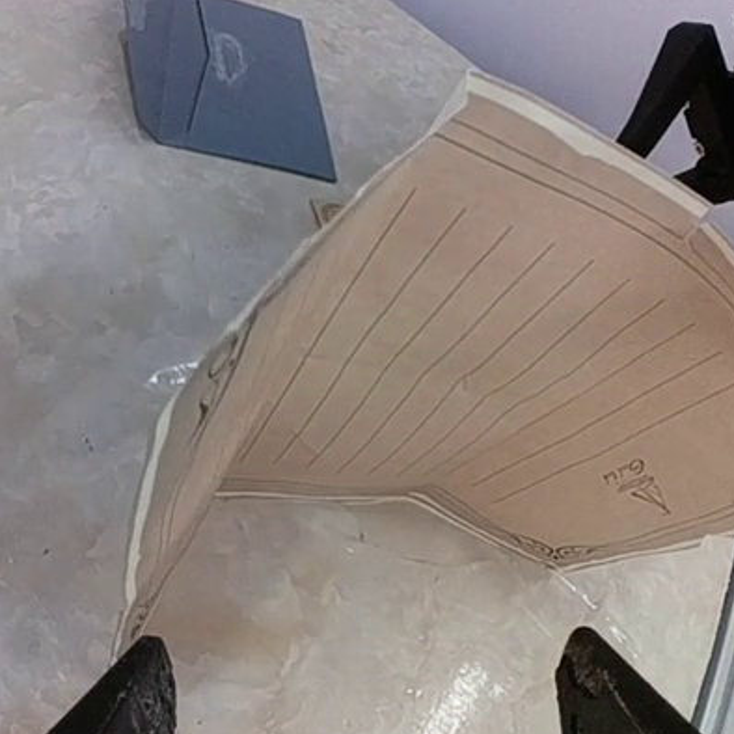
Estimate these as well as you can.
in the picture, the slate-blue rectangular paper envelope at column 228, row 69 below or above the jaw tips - above
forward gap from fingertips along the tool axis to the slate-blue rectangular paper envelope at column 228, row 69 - 391 millimetres
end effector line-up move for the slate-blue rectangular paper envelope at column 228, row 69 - 87 millimetres to the left, 69 millimetres up
